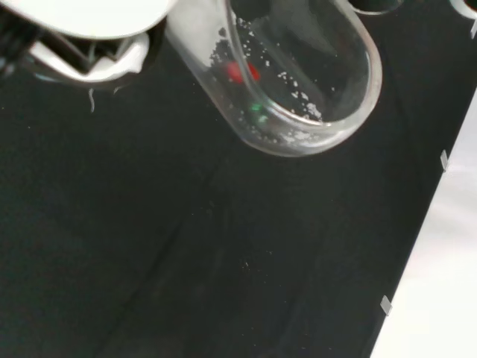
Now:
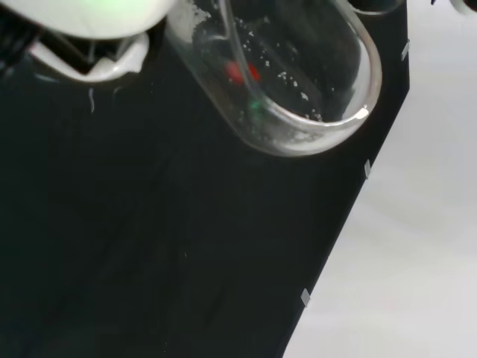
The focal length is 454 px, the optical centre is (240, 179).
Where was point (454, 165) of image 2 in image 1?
out of view
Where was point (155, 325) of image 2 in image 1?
[220, 340]
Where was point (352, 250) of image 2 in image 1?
[434, 250]
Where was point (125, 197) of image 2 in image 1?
[175, 205]
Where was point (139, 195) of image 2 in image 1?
[189, 202]
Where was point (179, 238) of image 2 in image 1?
[238, 246]
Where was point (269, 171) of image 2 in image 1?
[331, 169]
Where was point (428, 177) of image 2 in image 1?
out of view
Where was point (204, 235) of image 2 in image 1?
[265, 241]
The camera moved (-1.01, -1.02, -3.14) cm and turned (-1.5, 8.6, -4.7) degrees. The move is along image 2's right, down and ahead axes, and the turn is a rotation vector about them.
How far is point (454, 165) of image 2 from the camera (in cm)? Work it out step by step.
Match in image 1: out of view, so can't triangulate
Depth ≈ 85.5 cm
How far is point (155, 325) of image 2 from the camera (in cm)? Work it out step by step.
Match in image 1: (220, 340)
Lens distortion: small
With the camera's turn undone = (220, 340) rotated by (1.5, -8.6, 4.7) degrees = (138, 325)
Disparity in x = 138 - 155 = -17 px
Pixels from centre = 138 - 240 = -102 px
Depth = (focal length * move right - pixels from centre * move ahead) / disparity = (454 * (-1.01) - (-102) * (-3.14)) / (-17) = (-458.54 - 320.28) / (-17) = -778.82 / (-17) = 45.8 cm
